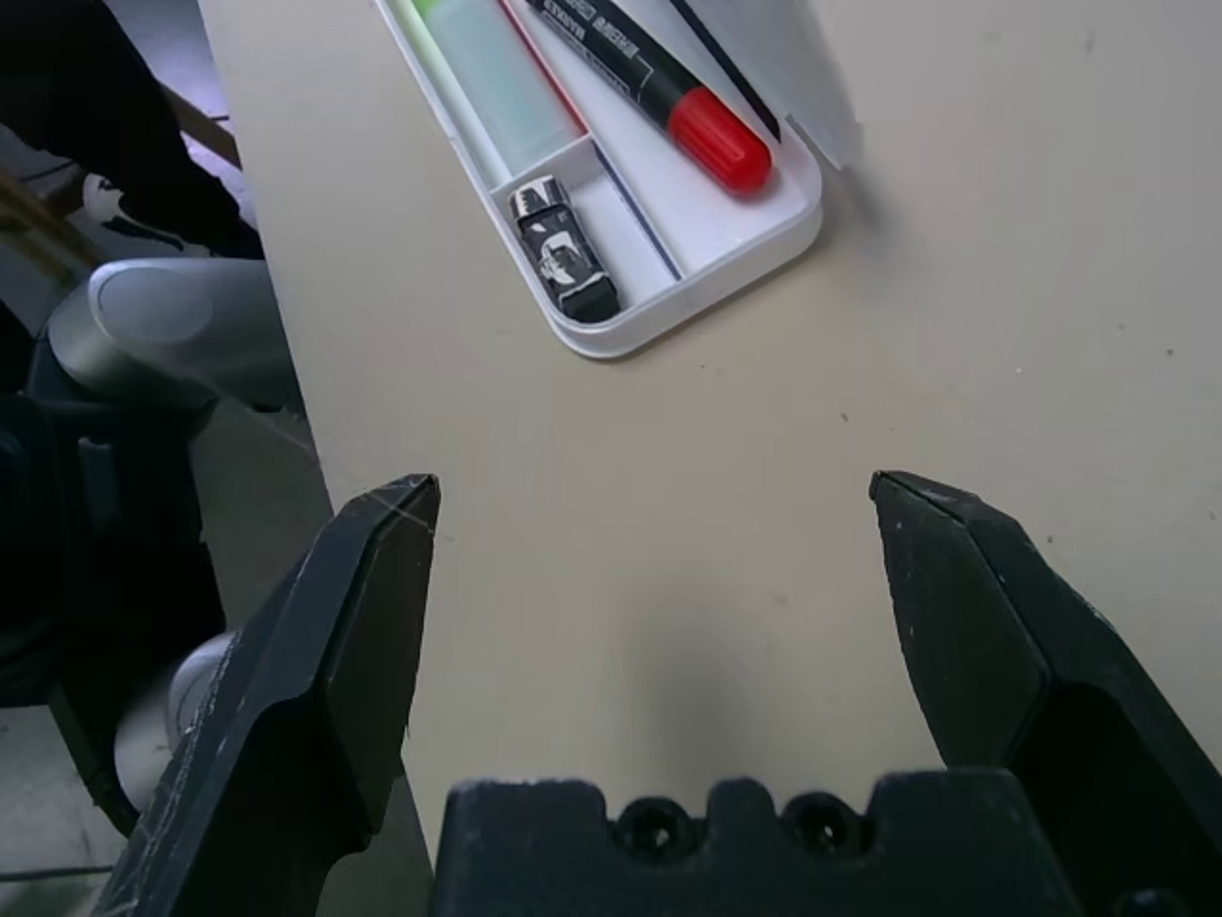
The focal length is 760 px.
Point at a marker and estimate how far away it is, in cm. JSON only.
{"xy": [596, 27], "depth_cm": 23.4}
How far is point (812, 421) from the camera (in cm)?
19.6
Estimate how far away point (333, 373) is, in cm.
23.9
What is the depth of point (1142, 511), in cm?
17.0
